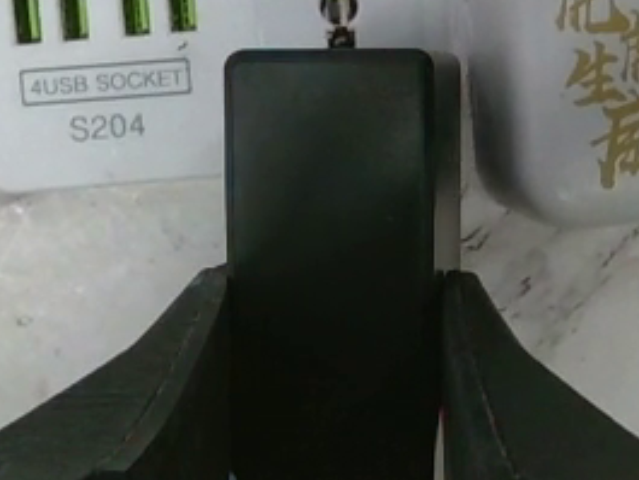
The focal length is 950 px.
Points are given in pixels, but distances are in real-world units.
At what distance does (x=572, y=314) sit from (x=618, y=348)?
1.5 cm

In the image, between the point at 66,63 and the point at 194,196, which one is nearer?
the point at 66,63

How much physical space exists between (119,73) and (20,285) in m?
0.066

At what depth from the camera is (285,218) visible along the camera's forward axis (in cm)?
13.4

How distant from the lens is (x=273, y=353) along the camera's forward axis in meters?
0.137

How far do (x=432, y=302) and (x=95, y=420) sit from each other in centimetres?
5.8

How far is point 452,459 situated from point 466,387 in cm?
2.2

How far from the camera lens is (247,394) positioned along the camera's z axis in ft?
0.454

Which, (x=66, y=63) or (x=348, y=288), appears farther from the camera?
(x=66, y=63)

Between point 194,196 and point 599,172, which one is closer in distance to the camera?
point 599,172

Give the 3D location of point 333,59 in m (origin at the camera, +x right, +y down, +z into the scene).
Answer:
(0.002, -0.025, 0.130)

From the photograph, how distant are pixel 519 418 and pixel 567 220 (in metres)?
0.056

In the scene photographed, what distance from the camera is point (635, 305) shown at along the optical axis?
0.755ft

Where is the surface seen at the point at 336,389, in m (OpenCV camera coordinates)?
(0.003, 0.021, 0.136)

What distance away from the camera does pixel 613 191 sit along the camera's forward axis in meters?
0.134

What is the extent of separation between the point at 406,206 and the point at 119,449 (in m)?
0.060

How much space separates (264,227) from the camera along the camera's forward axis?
0.135 m

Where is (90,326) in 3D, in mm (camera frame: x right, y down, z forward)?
(-54, 20, 232)

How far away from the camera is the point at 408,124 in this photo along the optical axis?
12.9cm

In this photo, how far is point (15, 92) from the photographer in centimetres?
19.4

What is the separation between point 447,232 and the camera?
14.6cm

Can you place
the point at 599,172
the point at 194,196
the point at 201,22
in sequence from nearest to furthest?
the point at 599,172
the point at 201,22
the point at 194,196

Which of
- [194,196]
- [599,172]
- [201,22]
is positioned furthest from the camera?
[194,196]
